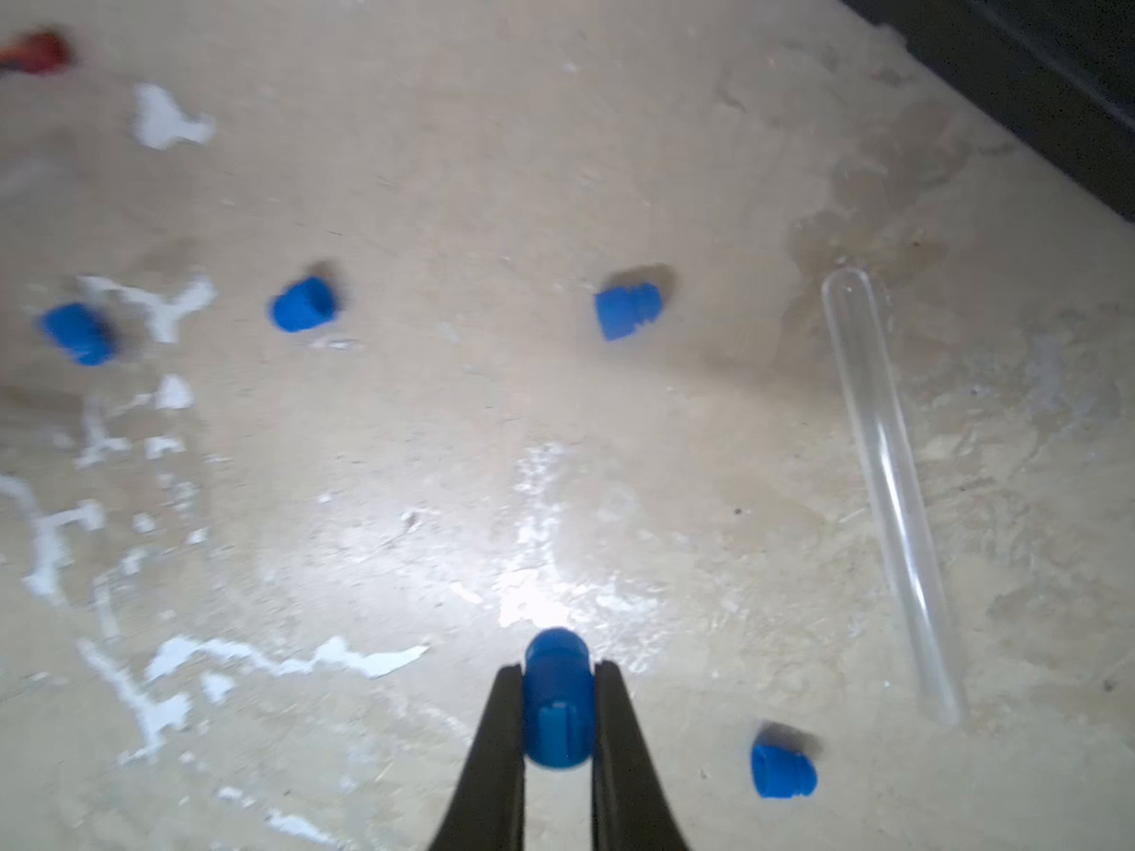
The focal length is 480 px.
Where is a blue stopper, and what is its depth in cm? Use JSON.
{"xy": [560, 681], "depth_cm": 8.8}
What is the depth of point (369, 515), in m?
0.20
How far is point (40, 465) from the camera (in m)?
0.21
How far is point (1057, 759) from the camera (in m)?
0.17
